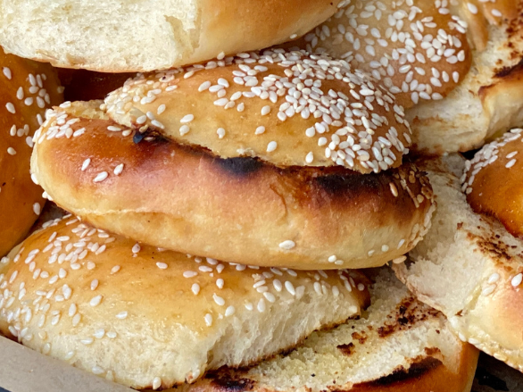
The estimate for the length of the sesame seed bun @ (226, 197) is 100 mm.
